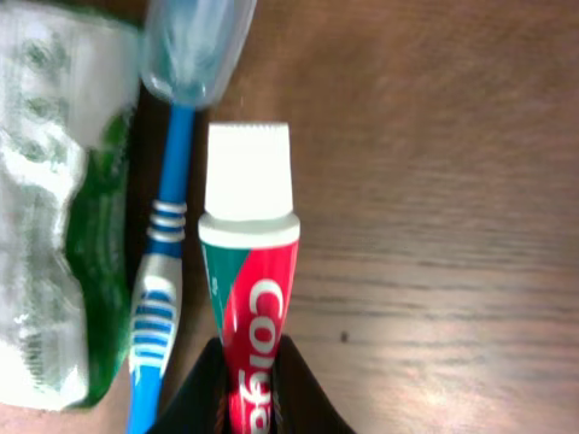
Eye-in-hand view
I want to know how far pixel (64, 153) is from the camera. It's roughly 0.069 m from the lens.
Tell me how far into the scene pixel (374, 256) sits, measured from the camera. It's about 0.109 m away.
Is it pixel (355, 327) or pixel (250, 320) that's closer to the camera? Pixel (250, 320) is the nearer one.
Guess how far pixel (493, 135) is from the lens. I'd estimate 0.100 m.
which of pixel (315, 84) and pixel (24, 276) does the camera see from farther away Pixel (315, 84), by depth.
